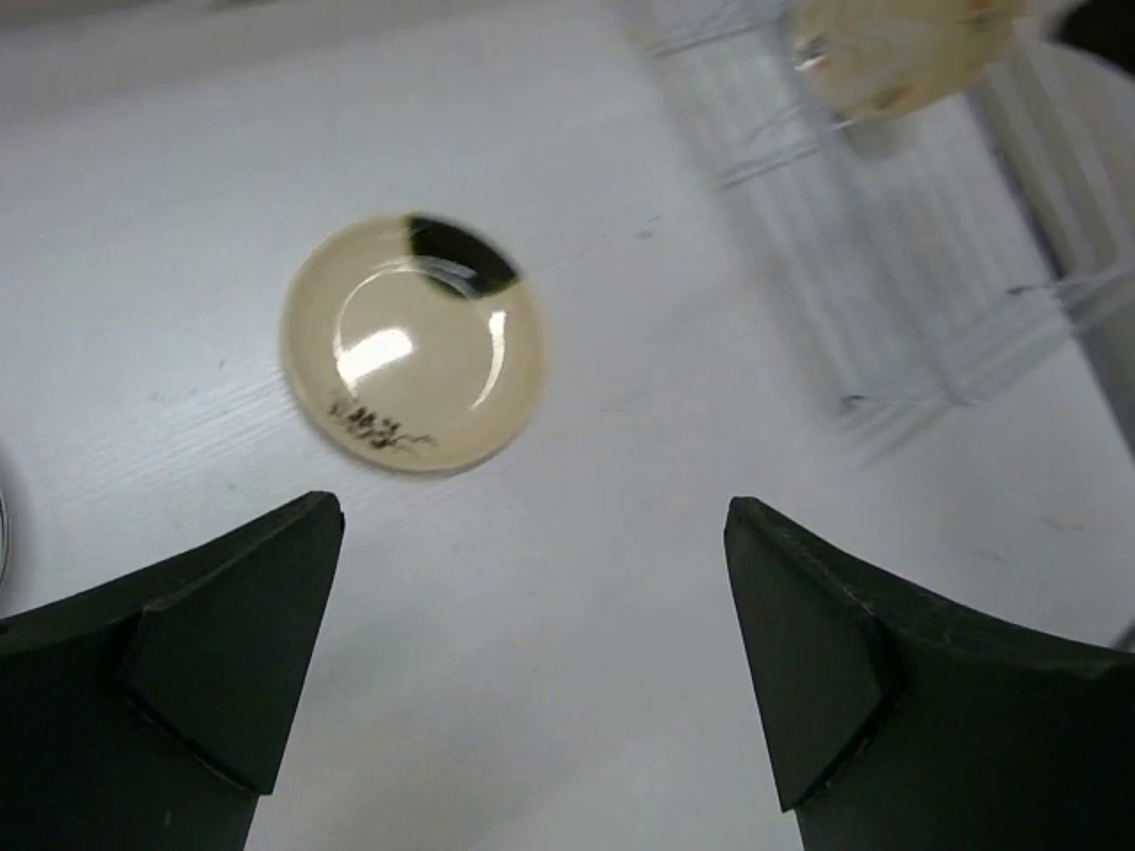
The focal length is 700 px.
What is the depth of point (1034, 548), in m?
0.581
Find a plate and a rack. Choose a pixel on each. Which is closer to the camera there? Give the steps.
Plate: pixel (415, 359), depth ≈ 41.4 cm
Rack: pixel (947, 240), depth ≈ 59.9 cm
Depths: 41.4 < 59.9
Closer to the camera: plate
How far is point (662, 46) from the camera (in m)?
0.518
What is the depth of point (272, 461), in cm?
37.7
